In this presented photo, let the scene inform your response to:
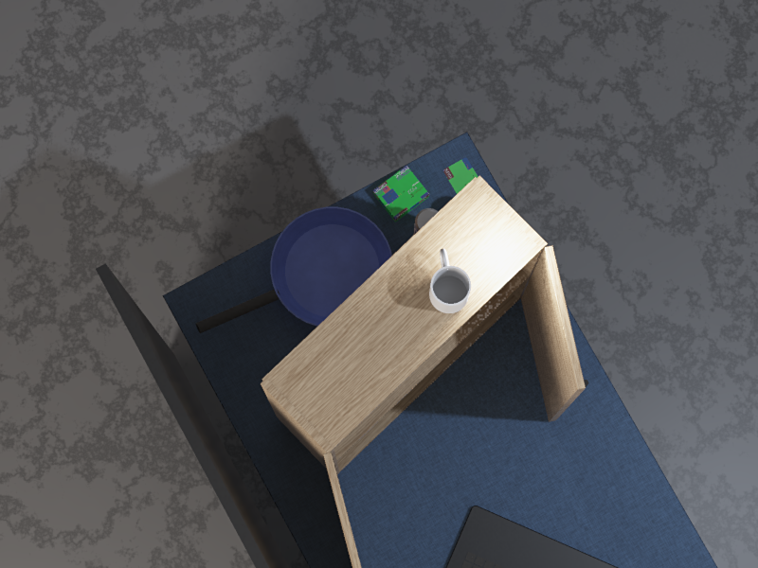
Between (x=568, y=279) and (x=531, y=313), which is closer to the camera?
(x=531, y=313)

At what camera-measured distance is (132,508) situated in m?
4.563

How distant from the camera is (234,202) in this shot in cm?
468.4

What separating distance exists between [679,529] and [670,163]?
117.3 centimetres

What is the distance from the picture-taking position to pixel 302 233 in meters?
3.904

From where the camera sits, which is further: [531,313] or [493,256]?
[531,313]

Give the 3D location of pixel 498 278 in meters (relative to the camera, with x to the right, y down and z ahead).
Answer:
(0.202, -0.009, 3.335)

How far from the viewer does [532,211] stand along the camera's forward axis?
4682 mm

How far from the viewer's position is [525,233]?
10.984ft

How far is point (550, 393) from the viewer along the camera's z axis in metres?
3.706

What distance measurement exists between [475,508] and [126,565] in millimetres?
1079

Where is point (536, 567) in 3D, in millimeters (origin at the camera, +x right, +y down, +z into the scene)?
(302, 543, 3791)

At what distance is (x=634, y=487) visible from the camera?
3.829 meters

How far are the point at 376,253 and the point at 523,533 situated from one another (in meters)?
0.617

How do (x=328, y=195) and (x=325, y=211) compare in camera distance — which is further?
(x=328, y=195)

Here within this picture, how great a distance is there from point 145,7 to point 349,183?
65.5 centimetres

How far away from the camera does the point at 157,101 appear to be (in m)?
4.724

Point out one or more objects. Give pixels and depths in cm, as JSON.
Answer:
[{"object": "pan", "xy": [316, 265], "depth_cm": 389.6}, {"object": "mug", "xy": [449, 287], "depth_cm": 332.8}]
